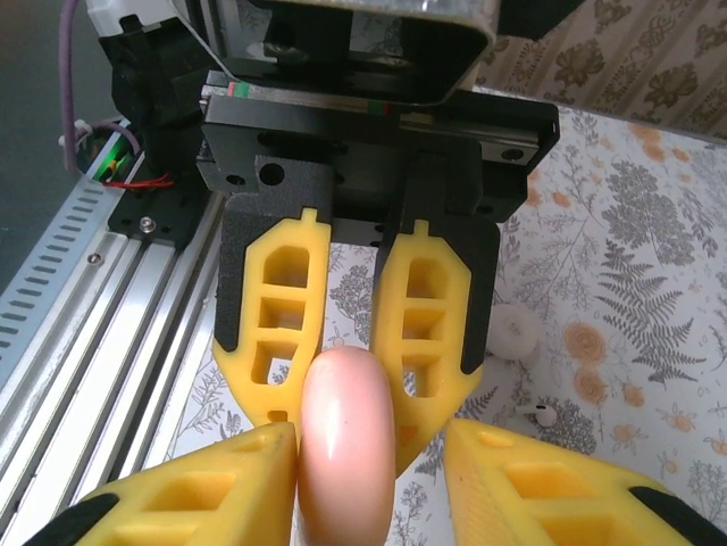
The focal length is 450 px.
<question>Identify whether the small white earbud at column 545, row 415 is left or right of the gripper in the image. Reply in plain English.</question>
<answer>Compared with the jaws, the small white earbud at column 545, row 415 is off to the right.</answer>
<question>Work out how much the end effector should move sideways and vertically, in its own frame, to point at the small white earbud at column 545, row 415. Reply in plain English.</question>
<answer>Aligning the claw with the small white earbud at column 545, row 415 in the gripper's own frame takes 0.142 m to the right and 0.178 m down.</answer>
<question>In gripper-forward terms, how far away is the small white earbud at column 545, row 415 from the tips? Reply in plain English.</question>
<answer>The along-axis distance from the fingertips to the small white earbud at column 545, row 415 works out to 0.198 m.</answer>
